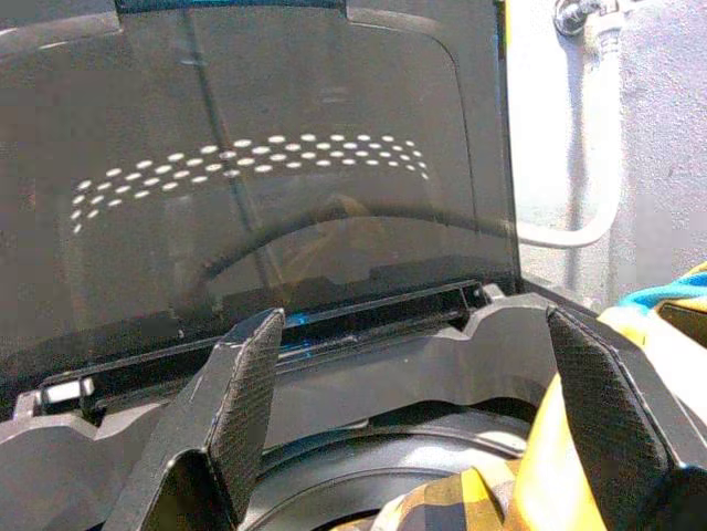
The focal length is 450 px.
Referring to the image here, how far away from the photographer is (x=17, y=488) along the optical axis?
0.944ft

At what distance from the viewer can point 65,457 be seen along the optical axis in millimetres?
305

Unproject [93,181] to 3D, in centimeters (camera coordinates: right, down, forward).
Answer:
(-17.9, -5.7, 30.0)

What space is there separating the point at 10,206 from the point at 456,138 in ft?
1.07

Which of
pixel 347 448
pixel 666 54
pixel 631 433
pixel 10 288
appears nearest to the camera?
pixel 631 433

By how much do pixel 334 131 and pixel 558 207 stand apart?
468mm

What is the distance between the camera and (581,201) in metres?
0.69

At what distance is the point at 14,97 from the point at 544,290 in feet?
1.35

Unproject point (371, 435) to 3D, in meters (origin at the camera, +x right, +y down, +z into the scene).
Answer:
(0.011, 0.154, 0.411)

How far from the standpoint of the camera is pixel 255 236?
0.35 meters

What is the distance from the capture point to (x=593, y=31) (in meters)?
0.58

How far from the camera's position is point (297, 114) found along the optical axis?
33.3 cm

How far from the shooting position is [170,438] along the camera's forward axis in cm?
7.0

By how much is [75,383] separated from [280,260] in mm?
172

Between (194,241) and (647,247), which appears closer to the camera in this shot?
(194,241)

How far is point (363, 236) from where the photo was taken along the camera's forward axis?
14.91 inches

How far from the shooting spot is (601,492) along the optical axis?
85mm

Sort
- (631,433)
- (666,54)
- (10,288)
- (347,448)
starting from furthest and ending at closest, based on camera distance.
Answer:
1. (666,54)
2. (347,448)
3. (10,288)
4. (631,433)

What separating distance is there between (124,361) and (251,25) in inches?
10.16

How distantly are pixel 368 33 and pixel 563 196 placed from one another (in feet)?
1.53

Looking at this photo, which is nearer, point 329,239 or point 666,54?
point 329,239

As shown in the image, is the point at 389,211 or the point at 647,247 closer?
the point at 389,211

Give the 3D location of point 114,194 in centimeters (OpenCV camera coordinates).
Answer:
(-16.8, -5.0, 30.7)
